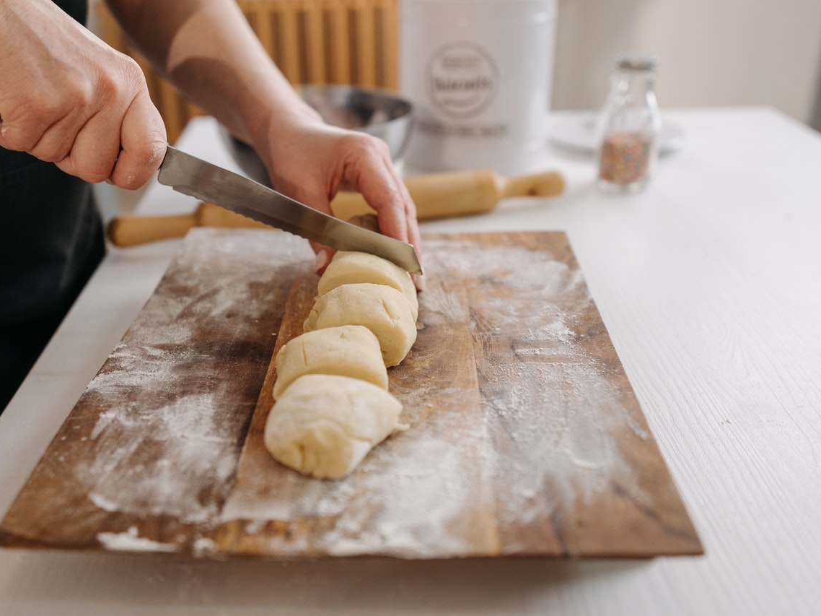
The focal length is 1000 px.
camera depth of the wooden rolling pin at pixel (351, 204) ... 85cm
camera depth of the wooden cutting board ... 57cm
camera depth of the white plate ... 110cm
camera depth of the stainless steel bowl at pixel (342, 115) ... 102cm
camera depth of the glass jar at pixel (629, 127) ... 95cm
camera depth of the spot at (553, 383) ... 64cm
